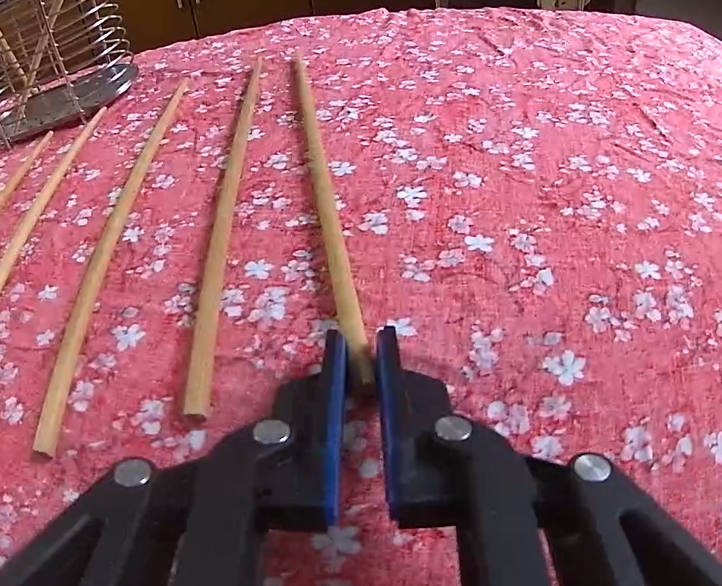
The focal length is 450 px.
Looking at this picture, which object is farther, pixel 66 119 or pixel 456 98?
pixel 66 119

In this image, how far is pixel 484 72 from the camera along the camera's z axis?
255 mm

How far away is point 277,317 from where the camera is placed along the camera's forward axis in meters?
0.141

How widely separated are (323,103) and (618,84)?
0.648ft

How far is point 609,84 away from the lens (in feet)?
0.796

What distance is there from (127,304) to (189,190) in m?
0.066

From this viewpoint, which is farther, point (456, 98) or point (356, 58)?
point (356, 58)

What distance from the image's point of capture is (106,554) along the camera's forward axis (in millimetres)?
51

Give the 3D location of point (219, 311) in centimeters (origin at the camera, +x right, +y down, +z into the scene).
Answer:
(-4.6, 0.7, 14.4)

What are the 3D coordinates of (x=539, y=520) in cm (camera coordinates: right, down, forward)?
(3.1, 4.2, 6.9)

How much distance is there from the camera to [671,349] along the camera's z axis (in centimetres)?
11.9

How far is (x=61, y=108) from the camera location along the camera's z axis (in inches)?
9.89

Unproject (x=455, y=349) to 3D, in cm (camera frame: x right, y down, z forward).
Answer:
(2.7, 1.7, 12.9)

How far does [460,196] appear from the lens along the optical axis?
17.4 centimetres

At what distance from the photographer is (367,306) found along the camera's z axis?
0.466 ft

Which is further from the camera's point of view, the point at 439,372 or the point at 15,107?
the point at 15,107

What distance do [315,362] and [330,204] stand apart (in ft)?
0.226

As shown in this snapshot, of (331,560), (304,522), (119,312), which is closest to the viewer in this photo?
(304,522)

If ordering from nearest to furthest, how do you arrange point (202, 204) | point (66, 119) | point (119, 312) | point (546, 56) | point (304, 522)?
point (304, 522), point (119, 312), point (202, 204), point (66, 119), point (546, 56)

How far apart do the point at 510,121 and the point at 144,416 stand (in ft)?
0.685

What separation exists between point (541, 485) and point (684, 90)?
0.315 meters

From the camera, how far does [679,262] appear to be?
140 mm

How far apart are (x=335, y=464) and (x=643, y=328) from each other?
10.8 centimetres
